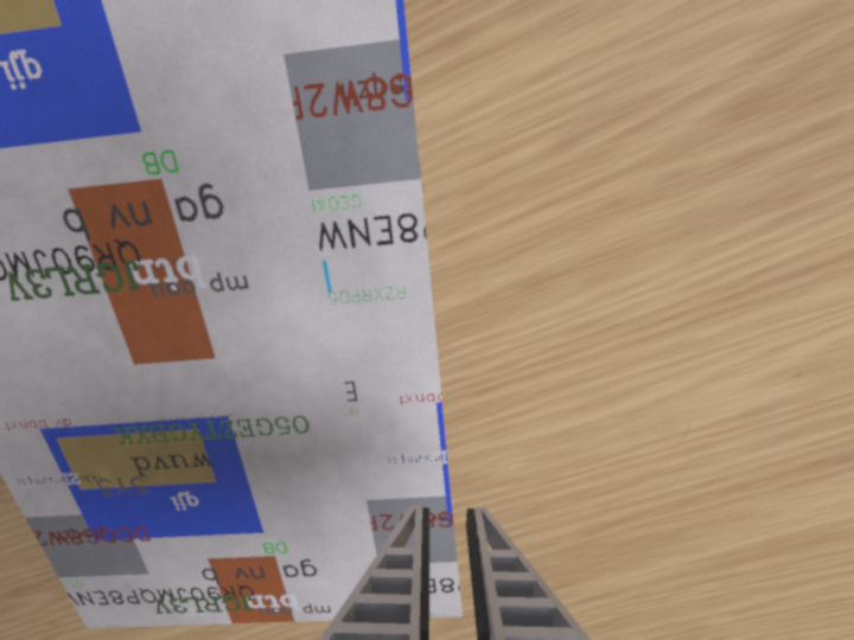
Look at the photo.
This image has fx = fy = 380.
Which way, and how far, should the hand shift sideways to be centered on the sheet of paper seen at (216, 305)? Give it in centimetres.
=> left 8.8 cm
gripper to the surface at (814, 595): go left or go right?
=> right
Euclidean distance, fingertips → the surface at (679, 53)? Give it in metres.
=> 0.157 m
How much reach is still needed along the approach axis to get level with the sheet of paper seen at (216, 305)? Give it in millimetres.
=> 54 mm
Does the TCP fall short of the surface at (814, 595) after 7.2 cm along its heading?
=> no
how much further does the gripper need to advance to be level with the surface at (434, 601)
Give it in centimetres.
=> 4.6 cm
